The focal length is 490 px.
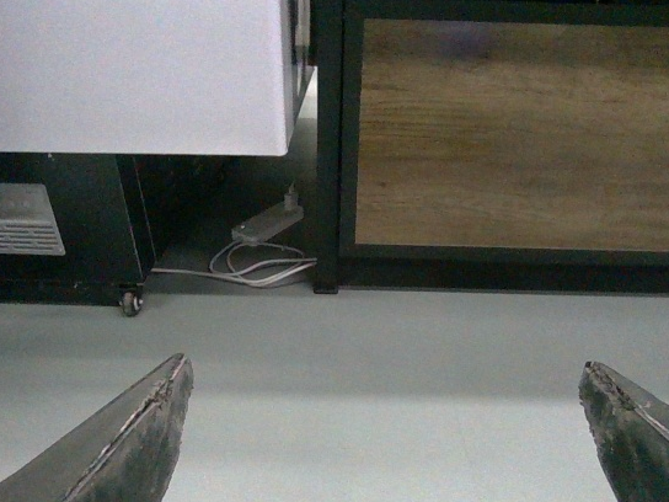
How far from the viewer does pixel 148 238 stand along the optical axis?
987 mm

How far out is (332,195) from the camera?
3.063 ft

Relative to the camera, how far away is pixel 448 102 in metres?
0.855

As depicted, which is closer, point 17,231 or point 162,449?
point 162,449

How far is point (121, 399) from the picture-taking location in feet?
0.268

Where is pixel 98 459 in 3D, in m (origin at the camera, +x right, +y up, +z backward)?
(-0.033, -0.030, -0.068)

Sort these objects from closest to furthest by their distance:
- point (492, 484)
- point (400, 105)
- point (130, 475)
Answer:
point (130, 475)
point (492, 484)
point (400, 105)

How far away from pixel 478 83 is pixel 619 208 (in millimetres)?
384

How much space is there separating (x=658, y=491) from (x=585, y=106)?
2.983ft

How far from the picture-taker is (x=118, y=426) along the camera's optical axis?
2.95 inches

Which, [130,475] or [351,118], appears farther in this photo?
[351,118]

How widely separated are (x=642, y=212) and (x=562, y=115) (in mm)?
275

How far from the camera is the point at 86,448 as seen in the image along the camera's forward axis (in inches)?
2.76

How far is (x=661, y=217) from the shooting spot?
3.122ft

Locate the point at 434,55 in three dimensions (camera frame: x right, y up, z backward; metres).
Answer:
(0.166, 0.322, -0.819)

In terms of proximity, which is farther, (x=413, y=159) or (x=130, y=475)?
(x=413, y=159)

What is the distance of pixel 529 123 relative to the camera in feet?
2.846

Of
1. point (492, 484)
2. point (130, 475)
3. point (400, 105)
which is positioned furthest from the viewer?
point (400, 105)

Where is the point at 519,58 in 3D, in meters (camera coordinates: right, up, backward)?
(0.306, 0.317, -0.814)

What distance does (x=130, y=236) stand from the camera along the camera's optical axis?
3.037ft

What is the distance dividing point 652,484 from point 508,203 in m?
0.922

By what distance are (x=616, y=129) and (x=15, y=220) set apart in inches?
43.51

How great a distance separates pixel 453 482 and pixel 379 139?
57.5 centimetres
